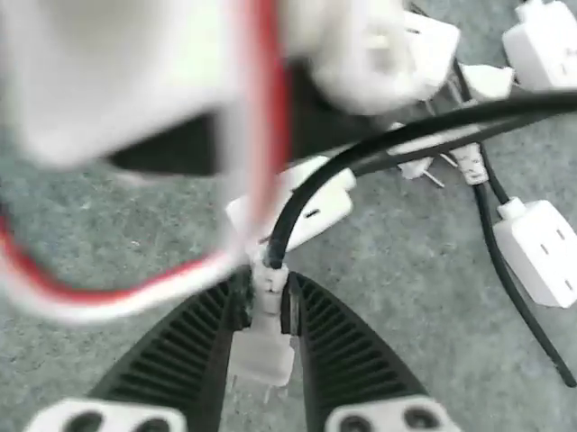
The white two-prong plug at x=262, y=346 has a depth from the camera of 12.9 cm.
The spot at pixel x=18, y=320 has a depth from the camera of 16.7 cm.
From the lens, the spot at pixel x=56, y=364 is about 16.9 cm away.
